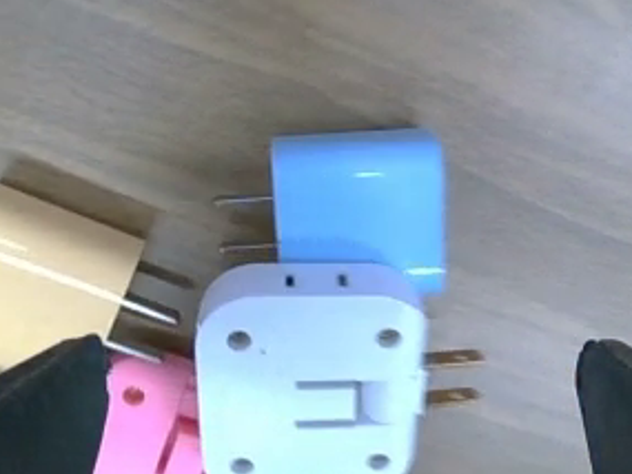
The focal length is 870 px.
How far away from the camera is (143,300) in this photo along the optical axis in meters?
0.24

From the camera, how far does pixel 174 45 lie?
0.23 m

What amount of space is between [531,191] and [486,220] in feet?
0.05

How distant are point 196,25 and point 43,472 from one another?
0.437 feet

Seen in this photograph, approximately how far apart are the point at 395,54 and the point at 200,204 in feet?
0.22

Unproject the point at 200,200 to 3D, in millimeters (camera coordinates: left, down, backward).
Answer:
(31, -10, -239)

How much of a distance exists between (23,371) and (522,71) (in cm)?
15.8

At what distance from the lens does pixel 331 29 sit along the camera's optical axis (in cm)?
22.8

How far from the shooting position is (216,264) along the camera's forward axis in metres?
0.24

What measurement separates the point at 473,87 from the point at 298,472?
0.12m

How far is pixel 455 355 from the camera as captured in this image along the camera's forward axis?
258mm

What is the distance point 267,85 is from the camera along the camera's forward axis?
23.1 cm

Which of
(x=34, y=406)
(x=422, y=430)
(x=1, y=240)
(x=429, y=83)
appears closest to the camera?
(x=34, y=406)

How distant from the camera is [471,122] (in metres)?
0.24

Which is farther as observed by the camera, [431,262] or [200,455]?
[200,455]

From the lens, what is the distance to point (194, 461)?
9.64 inches

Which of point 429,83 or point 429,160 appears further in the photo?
point 429,83

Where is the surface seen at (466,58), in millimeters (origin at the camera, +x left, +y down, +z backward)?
(-41, -48, -232)

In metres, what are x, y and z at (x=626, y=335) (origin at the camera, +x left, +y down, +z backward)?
(-0.095, 0.030, -0.259)

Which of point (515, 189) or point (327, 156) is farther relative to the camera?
point (515, 189)

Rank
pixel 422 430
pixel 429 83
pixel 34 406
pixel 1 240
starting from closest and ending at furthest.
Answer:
pixel 34 406
pixel 1 240
pixel 429 83
pixel 422 430

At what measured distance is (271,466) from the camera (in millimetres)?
234

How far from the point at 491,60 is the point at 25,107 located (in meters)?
0.12
